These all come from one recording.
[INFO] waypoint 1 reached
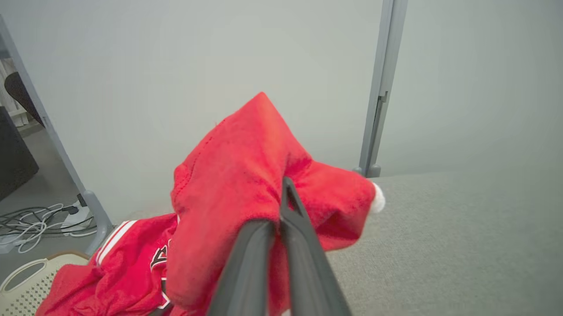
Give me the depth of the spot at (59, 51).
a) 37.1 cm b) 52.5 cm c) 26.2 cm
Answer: b
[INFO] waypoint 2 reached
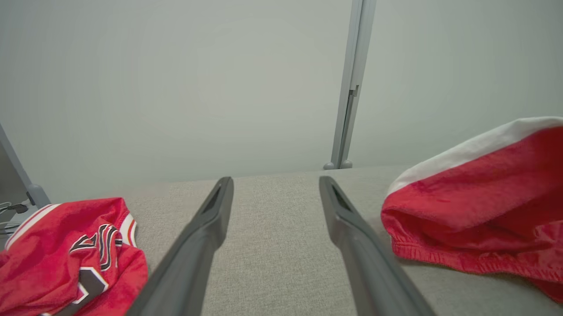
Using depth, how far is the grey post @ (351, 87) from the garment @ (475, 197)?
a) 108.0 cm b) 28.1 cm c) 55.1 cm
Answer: c
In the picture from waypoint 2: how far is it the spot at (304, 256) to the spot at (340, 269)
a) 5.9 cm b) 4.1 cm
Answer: b
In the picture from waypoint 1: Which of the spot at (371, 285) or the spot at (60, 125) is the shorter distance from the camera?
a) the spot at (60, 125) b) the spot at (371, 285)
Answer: b
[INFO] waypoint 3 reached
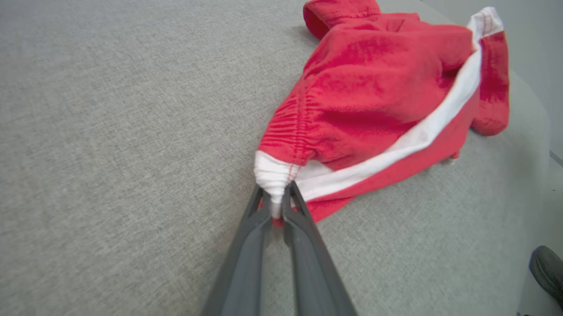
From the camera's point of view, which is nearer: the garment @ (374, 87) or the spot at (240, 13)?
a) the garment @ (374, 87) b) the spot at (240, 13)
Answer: a
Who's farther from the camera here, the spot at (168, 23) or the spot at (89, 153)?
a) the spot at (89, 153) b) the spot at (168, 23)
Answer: b
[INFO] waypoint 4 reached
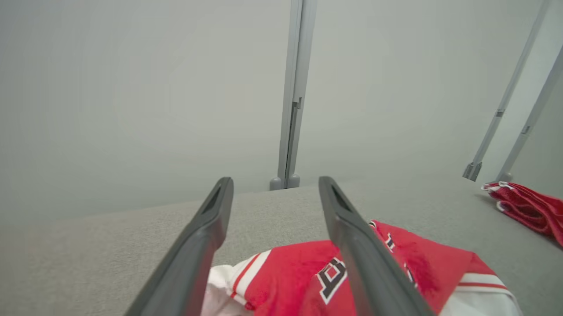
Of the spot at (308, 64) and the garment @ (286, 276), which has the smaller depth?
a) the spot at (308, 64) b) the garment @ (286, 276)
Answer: b
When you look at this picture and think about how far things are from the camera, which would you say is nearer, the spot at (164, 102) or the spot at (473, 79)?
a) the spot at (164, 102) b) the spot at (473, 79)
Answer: a
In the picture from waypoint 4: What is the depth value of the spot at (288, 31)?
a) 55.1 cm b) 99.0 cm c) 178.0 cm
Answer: a
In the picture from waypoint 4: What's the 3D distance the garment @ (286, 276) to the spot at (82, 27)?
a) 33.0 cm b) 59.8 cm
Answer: b
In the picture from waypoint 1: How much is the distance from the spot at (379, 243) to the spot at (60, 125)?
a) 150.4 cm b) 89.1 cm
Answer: b
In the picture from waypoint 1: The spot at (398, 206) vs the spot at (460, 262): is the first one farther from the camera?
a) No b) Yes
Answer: b
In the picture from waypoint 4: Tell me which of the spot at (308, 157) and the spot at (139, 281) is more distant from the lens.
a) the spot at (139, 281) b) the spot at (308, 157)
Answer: b
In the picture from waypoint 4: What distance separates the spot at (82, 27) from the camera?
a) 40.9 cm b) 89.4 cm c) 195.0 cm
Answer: a
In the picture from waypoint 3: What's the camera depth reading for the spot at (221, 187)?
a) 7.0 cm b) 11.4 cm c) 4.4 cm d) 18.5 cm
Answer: b
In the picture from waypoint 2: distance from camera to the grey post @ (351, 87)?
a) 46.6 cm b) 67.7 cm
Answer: b
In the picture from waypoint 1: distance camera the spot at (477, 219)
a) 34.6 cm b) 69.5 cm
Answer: a
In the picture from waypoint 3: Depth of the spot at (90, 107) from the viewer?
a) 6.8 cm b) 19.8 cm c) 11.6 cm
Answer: c
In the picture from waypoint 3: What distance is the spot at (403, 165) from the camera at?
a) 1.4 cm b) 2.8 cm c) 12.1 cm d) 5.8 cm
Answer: c
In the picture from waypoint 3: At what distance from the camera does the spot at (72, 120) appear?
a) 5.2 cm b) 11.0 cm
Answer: b
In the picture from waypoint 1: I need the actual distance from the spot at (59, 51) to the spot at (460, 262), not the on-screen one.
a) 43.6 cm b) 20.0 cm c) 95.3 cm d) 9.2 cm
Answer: c
